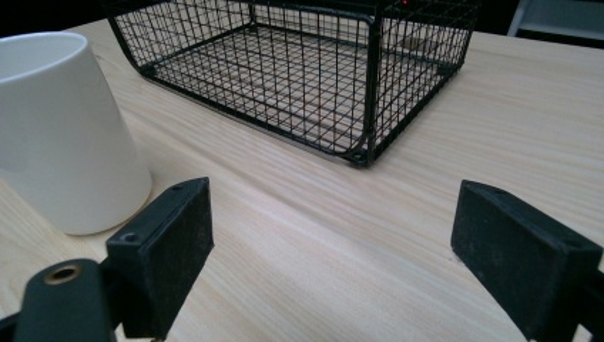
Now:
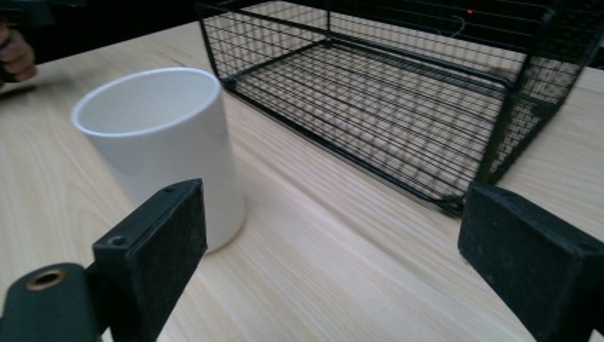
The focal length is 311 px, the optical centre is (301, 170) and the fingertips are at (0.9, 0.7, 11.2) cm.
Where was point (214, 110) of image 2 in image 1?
[79, 67]
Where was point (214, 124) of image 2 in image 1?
[90, 88]
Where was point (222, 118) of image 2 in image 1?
[104, 82]
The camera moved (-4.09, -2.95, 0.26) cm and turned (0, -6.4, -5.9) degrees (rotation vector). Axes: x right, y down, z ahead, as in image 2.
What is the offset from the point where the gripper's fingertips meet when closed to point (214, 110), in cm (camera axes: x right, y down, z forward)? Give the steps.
In image 1: (79, 67)
Lens distortion: small
Corrected for the turn = (79, 67) rotated by (0, 6.4, 5.9) degrees = (138, 55)
Parallax in x = 138 - 214 = -76 px
Pixels from centre = 138 - 301 = -163 px
Depth = (focal length · move right - pixels from centre · move ahead) / parallax = (311 · (-4.09) - (-163) · 0.26) / (-76) = (-1271.99 - (-42.38)) / (-76) = -1229.61 / (-76) = 16.2 cm
Right of the camera = (x - centre x) · depth / focal length = (214 - 301) · 16.2 / 311 = -4.5 cm
Down from the camera = (y - centre y) · depth / focal length = (110 - 170) · 16.2 / 311 = -3.1 cm
From the fingertips = (right, down, depth) - fingertips = (-4.5, -3.1, 16.2) - (0.9, 0.7, 11.2) = (-5.4, -3.8, 5.0) cm
Is that point where the fingertips would close? no
